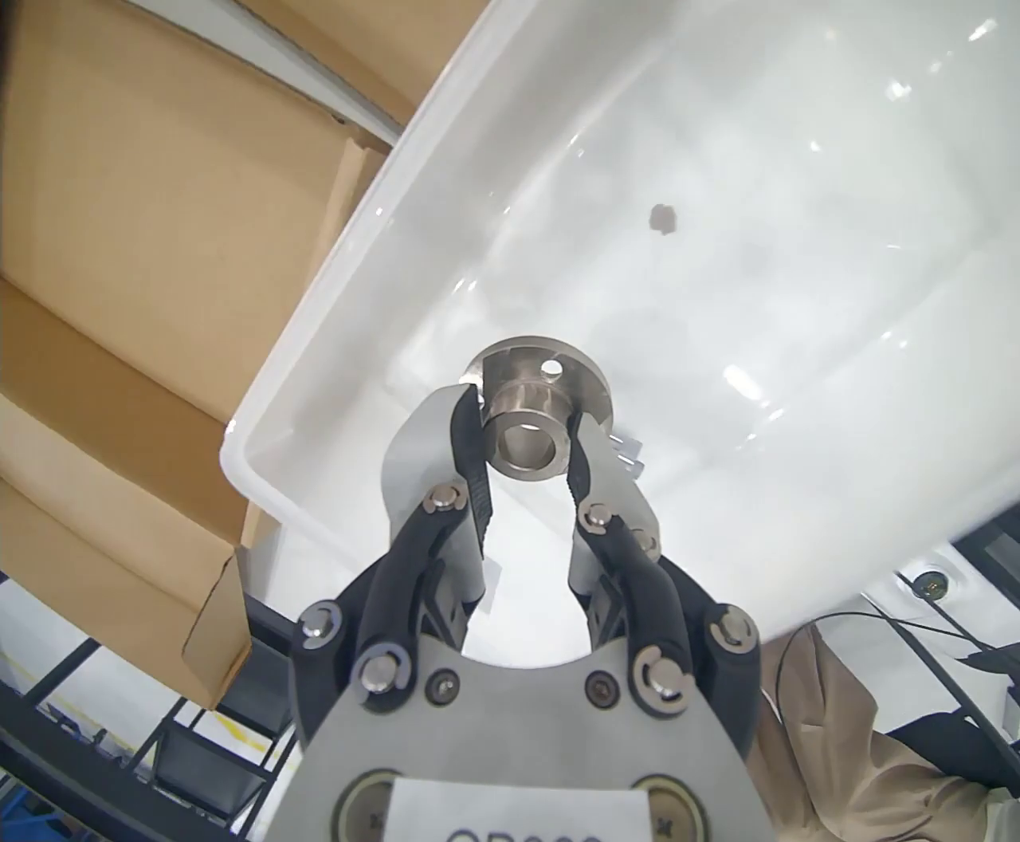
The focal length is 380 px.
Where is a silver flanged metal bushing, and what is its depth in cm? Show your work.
Location: (532, 381)
Edges: (483, 423), (607, 383)
Apparent span = √((607 - 483)² + (423 - 383)²) = 130 px
Actual span ≈ 4.6 cm
Distance from the camera = focal length · actual span / apparent span = 380 · 4.6 / 130 = 13.4 cm
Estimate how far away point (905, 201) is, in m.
0.15
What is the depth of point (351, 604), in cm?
7.7
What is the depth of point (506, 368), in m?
0.14
